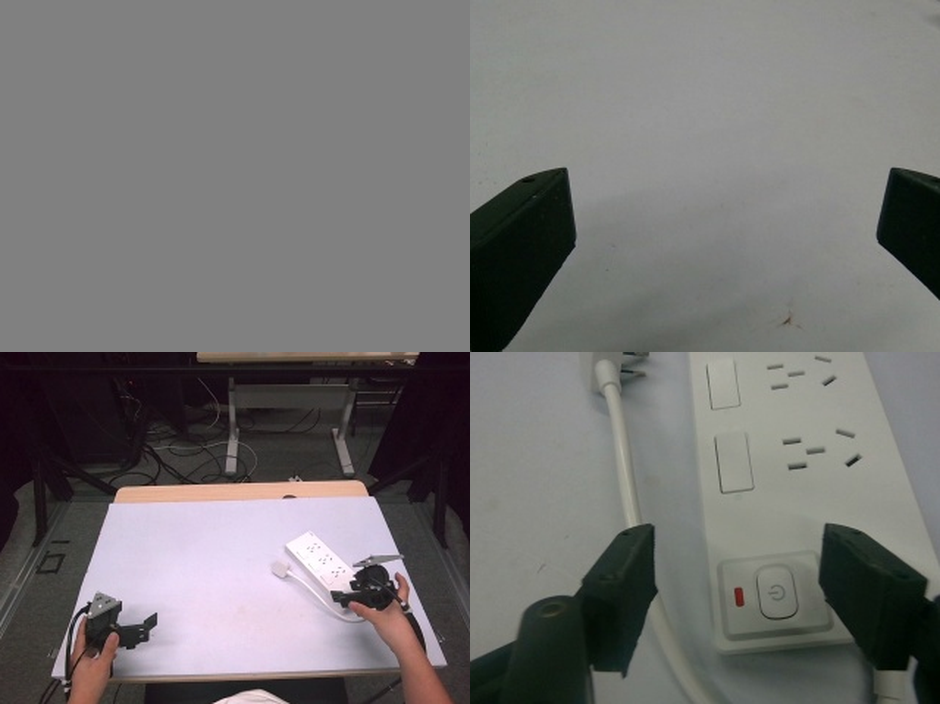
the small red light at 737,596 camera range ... 12 centimeters
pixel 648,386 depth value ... 19 centimeters
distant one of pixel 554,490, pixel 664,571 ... pixel 554,490
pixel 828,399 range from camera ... 14 centimeters
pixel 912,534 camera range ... 12 centimeters
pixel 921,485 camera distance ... 15 centimeters
